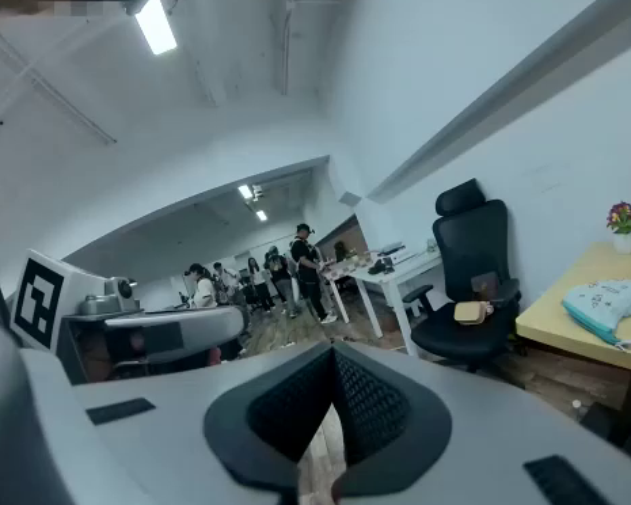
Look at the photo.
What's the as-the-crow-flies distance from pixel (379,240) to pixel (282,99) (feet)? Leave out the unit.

7.4

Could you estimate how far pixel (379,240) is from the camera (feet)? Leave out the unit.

7.6

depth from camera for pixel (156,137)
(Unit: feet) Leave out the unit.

6.6

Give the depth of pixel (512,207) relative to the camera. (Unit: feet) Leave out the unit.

2.7

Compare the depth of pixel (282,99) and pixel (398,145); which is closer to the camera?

pixel (398,145)

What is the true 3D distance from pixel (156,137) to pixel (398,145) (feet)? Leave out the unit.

9.2

